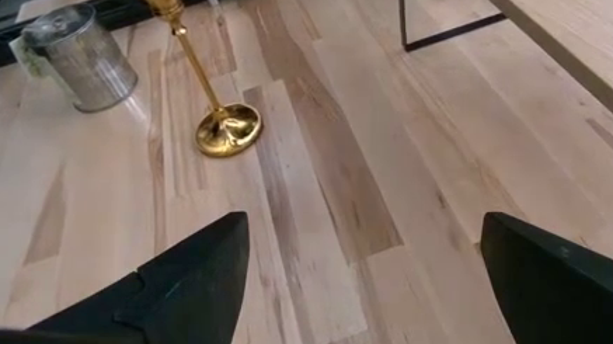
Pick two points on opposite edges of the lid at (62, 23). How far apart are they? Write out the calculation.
Physical span: about 7.4 cm
Opposite edges: (24, 39), (93, 11)
Span in the image = sqrt((93 - 24)^2 + (39 - 11)^2) = 74 px
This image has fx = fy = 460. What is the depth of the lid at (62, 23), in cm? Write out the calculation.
Distance = focal length * physical span / span in the image = 460 * 7.4 / 74 = 46.0 cm
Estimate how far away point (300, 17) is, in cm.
56.2
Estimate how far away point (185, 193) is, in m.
0.407
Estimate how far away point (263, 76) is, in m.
0.498
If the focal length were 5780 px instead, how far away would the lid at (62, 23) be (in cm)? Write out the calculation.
Distance = focal length * physical span / span in the image = 5780 * 7.4 / 74 = 578.0 cm
